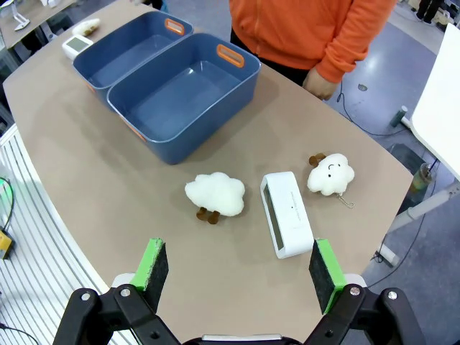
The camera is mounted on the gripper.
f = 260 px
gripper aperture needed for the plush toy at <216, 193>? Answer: 9.0 centimeters
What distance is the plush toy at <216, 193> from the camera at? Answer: 43.2 centimeters
